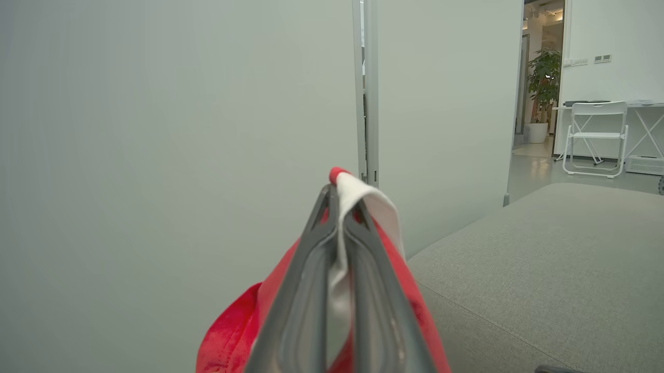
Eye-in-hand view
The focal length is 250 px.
**Question:** How far into the scene is pixel x=69, y=232, counting from the camera?
**Answer:** 18.6 inches

**Question:** How much is the distance from pixel x=161, y=160 to pixel x=69, y=119?
**Answer:** 6.4 inches

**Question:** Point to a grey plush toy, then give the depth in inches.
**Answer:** I can't answer that: there isn't a grey plush toy in the photo.

